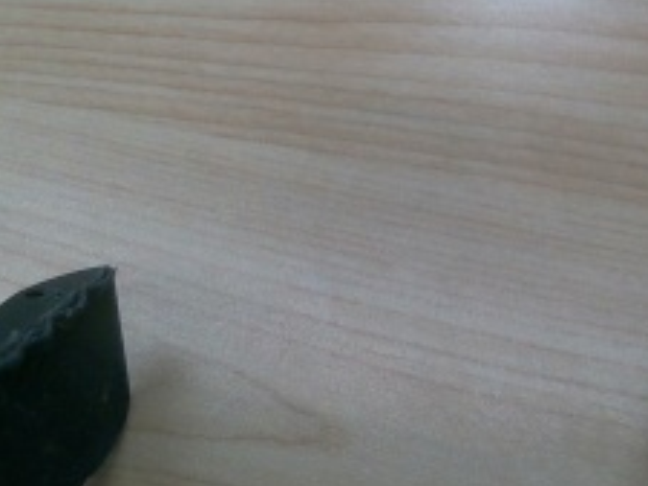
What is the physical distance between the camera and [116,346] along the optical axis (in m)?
0.084

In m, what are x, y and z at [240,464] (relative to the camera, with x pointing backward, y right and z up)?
(-0.093, -0.012, -0.033)

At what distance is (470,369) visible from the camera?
0.097 m

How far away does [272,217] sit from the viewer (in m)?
0.112

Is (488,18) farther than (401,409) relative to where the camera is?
Yes

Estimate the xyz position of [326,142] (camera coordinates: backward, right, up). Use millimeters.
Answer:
(-119, 1, 19)

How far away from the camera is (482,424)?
9.3 centimetres

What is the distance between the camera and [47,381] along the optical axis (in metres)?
0.071

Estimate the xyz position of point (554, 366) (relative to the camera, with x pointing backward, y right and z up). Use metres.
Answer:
(-0.096, 0.037, -0.020)

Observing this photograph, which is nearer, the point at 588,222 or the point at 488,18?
the point at 588,222

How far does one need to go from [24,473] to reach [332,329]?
0.049 metres

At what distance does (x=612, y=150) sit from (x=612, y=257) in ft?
0.075

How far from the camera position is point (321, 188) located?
0.115 metres

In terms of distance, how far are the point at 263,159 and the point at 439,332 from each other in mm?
46

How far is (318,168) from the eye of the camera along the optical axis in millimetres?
117

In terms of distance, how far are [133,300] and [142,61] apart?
53 millimetres

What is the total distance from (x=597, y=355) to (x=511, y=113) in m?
0.050

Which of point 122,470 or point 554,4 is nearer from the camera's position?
point 122,470

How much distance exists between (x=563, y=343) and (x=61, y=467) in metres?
0.073

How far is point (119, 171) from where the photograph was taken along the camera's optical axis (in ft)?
0.391

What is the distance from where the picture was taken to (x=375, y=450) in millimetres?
93
